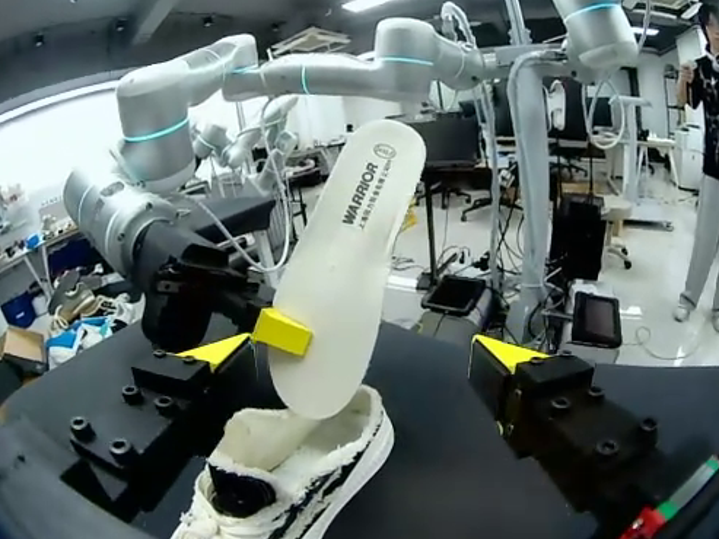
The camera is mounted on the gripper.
depth offset pixel (x=409, y=235) relative to pixel (x=387, y=494):
2.63m.
depth reading for pixel (x=476, y=13):
3.46m.
depth difference (pixel (x=289, y=447) farther than pixel (x=244, y=417)):
0.05m.
range to pixel (x=407, y=274):
2.18m.
pixel (x=283, y=126) camera depth:
1.57m.
